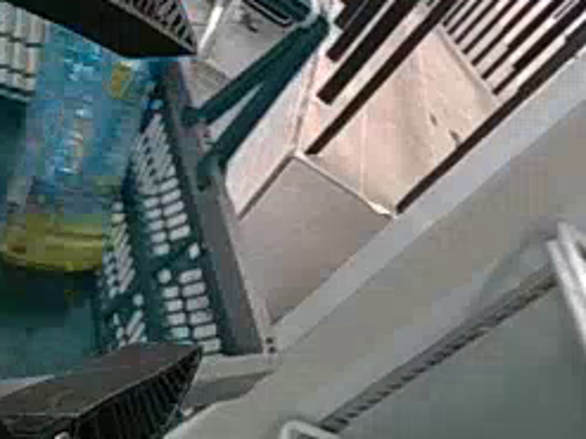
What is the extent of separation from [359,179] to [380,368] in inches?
37.98

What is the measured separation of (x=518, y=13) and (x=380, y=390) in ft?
11.899

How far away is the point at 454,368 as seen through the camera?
0.389m

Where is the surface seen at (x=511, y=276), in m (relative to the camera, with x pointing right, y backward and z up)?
(0.143, -0.323, -0.038)

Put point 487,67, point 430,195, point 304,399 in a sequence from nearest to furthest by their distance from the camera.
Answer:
point 430,195, point 304,399, point 487,67

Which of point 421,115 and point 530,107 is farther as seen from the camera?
point 421,115

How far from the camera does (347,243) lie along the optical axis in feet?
4.420

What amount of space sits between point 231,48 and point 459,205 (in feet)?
5.819

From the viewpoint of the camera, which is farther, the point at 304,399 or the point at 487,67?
the point at 487,67

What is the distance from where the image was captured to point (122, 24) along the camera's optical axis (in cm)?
15.5

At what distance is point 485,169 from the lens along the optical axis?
0.925 feet

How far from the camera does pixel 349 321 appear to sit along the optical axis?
0.368 m

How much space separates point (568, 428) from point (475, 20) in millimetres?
3759

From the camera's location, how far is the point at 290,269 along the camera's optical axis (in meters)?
1.430

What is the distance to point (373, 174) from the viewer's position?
1.396 m

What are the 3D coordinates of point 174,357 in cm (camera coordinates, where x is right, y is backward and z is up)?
(-3.6, -17.3, -4.3)

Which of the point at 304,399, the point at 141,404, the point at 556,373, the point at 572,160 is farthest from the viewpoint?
the point at 304,399

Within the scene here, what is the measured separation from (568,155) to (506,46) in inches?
137.09

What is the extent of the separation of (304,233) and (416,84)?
1.138 m

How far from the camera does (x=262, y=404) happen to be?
0.444m

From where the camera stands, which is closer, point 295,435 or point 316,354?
point 316,354

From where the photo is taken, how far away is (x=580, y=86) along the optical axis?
0.245 metres

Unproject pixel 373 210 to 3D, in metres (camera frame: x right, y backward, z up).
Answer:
(0.203, -1.276, 0.024)
